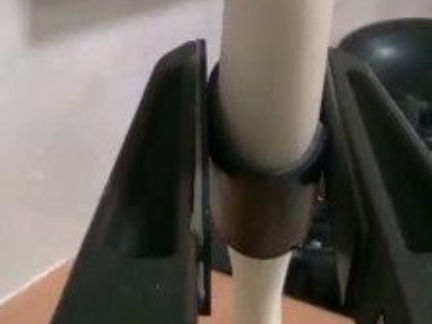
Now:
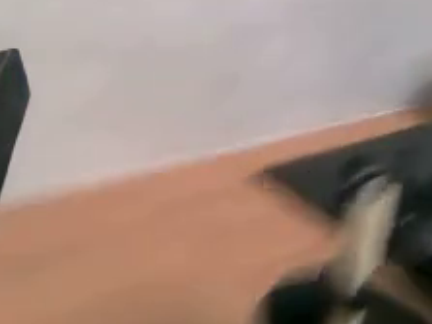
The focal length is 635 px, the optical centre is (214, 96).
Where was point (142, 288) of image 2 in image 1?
out of view
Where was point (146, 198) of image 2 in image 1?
out of view
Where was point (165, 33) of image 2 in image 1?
out of view
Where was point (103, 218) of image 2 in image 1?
out of view
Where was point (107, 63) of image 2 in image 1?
out of view
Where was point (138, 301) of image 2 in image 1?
out of view
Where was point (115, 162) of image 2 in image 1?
out of view
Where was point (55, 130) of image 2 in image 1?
out of view
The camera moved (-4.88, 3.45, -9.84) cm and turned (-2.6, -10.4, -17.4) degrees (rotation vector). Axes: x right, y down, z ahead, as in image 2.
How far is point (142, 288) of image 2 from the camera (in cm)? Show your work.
Match in image 1: out of view, so can't triangulate
Depth ≈ 66.4 cm
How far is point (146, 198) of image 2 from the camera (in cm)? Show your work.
Match in image 1: out of view, so can't triangulate
Depth ≈ 83.4 cm
